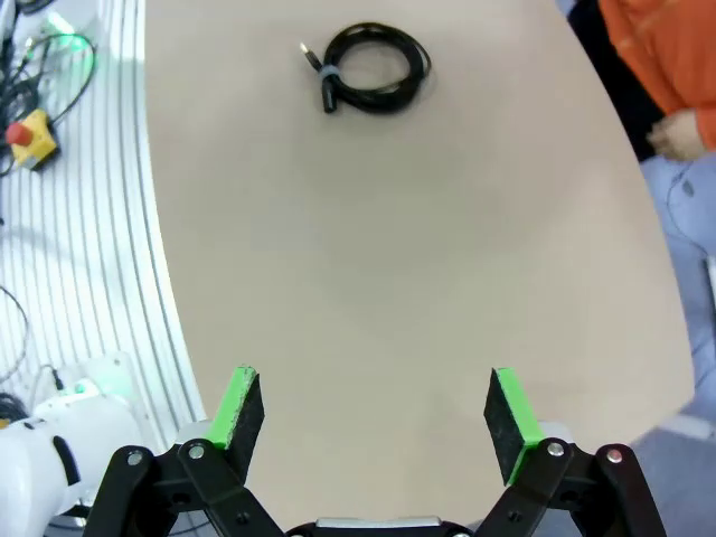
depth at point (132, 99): 57.5cm
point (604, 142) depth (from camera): 44.6cm
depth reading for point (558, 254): 42.3cm
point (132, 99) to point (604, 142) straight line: 73.1cm
